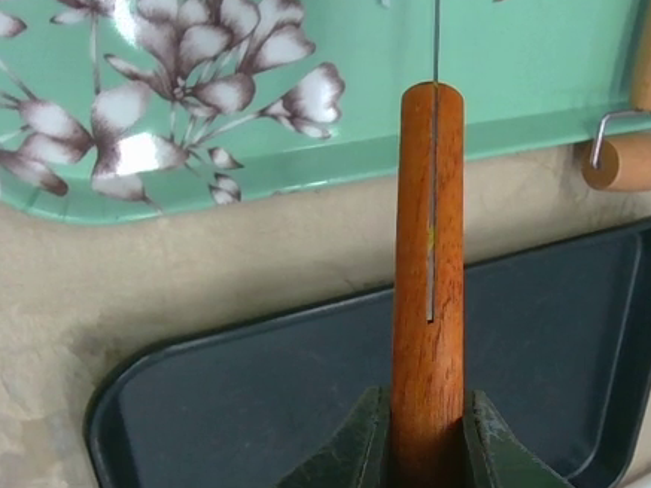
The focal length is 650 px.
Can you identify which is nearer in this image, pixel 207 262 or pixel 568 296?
pixel 207 262

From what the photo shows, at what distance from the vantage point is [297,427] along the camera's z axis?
332mm

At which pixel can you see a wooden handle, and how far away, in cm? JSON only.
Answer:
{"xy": [428, 302], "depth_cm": 12.4}

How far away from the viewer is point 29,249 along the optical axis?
25.0 cm

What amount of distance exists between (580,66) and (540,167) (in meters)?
0.053

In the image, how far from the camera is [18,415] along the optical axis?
0.273 meters

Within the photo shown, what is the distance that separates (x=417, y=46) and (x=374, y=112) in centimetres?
3.2

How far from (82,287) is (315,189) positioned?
9.8cm

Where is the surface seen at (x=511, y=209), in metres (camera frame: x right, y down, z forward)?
(0.098, -0.019, 0.333)

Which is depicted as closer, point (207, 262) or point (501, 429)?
point (501, 429)

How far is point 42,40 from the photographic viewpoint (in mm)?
224

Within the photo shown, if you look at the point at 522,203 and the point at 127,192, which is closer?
the point at 127,192

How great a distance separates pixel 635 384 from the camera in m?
0.422

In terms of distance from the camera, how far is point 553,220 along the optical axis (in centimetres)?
34.9

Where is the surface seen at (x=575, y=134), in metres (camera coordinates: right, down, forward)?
(0.124, -0.055, 0.310)

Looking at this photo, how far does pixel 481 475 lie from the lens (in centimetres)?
8.8

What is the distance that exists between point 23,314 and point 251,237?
0.088 metres

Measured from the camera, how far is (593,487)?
18.01 inches
